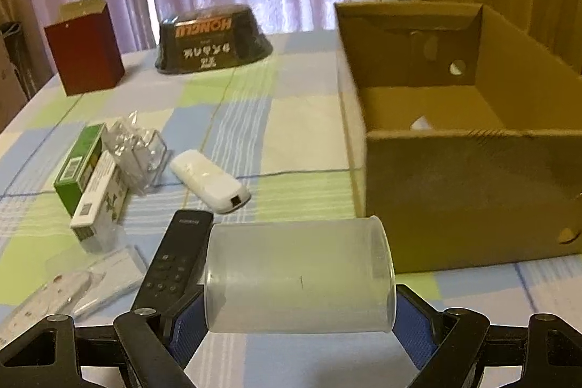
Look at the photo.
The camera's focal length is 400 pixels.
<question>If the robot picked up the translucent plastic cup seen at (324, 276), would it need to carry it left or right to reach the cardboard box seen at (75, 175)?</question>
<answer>Left</answer>
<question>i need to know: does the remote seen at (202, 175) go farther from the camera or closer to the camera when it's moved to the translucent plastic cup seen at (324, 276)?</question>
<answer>Closer</answer>
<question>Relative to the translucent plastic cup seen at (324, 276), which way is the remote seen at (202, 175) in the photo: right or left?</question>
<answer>Left</answer>
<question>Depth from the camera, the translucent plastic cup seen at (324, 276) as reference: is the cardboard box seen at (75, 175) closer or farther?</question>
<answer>Farther</answer>
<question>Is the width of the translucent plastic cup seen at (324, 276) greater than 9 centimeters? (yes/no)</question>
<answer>No</answer>
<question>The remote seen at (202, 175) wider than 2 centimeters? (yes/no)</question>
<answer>Yes</answer>
